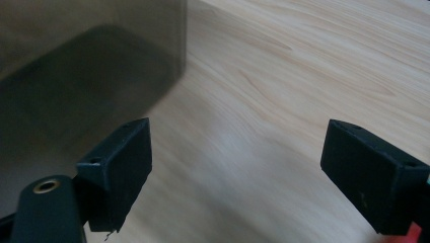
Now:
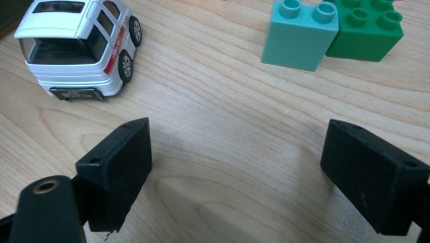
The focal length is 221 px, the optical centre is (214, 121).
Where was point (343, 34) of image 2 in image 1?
out of view
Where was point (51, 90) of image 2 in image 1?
out of view
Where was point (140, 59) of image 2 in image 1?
out of view
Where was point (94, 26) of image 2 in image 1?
out of view
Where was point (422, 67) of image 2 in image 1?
out of view
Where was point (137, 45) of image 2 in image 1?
out of view
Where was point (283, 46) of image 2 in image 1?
out of view
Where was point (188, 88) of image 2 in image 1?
out of view
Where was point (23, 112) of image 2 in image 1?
out of view
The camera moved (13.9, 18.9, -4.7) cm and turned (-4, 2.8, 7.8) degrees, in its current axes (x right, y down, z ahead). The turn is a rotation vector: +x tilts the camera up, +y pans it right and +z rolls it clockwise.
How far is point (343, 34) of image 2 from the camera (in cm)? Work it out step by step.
Match in image 1: out of view, so can't triangulate
Depth: about 11.8 cm
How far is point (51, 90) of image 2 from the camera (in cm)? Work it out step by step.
Match in image 1: out of view, so can't triangulate
Depth: about 10.7 cm
